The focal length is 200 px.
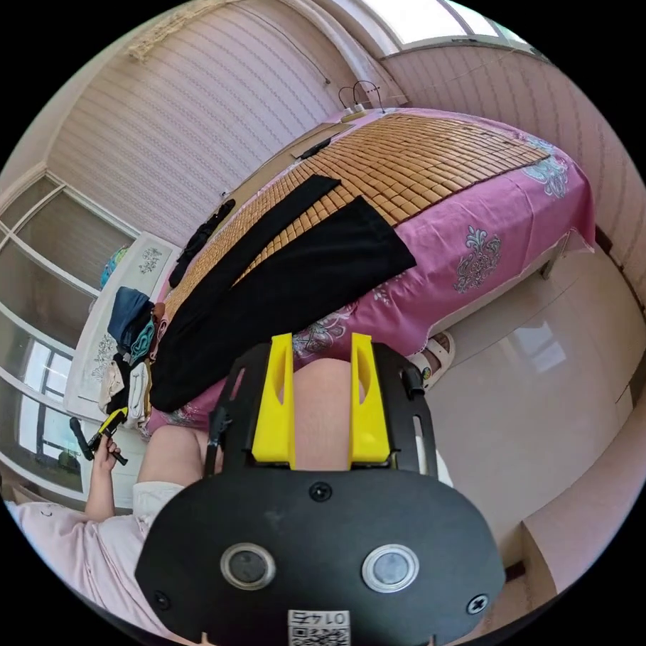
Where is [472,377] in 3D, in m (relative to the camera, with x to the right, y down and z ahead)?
(0.520, 0.182, 0.560)

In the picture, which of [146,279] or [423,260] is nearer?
[423,260]

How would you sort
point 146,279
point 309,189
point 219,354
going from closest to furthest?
point 219,354, point 309,189, point 146,279

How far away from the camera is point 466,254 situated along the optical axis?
0.271 meters

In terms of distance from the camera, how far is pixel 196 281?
0.903m

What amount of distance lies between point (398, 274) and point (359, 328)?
0.112 meters

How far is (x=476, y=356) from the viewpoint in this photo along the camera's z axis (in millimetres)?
579

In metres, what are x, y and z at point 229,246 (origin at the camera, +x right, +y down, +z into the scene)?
(-0.421, -0.350, 0.810)

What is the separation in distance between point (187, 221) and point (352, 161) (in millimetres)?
2102

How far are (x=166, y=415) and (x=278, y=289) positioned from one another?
2.302ft

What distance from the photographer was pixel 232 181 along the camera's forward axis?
1.621 meters

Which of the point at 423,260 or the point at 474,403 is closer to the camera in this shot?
the point at 423,260

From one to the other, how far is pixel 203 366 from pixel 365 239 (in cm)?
49.9

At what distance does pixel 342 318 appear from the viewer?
340 millimetres

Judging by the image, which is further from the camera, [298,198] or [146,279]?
[146,279]

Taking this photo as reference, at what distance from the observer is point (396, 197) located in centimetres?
35.0

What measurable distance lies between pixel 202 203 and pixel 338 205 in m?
2.061

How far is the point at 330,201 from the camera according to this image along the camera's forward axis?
0.475 metres

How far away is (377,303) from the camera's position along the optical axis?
0.320 m

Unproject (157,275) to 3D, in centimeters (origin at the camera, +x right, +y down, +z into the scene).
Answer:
(-163.3, -49.6, 154.6)

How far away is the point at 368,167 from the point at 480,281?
16.87 inches

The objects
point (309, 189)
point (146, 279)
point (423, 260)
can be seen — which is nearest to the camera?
point (423, 260)

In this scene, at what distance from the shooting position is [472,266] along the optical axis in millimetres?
295
